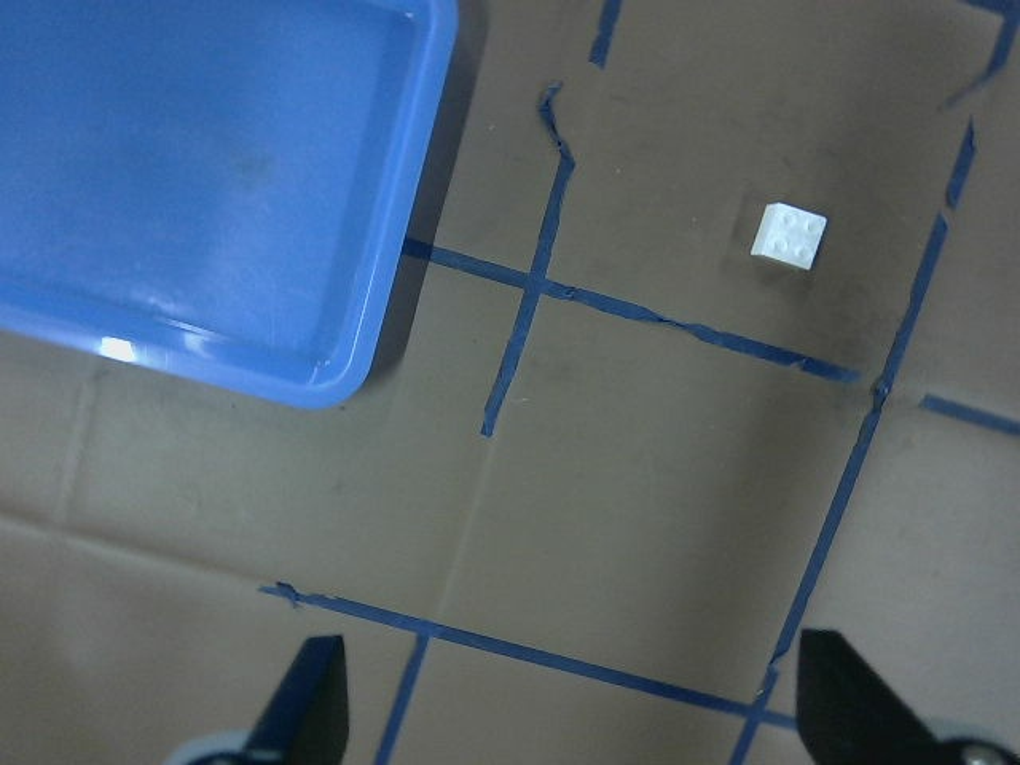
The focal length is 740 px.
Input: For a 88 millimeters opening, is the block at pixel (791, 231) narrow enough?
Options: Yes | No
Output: Yes
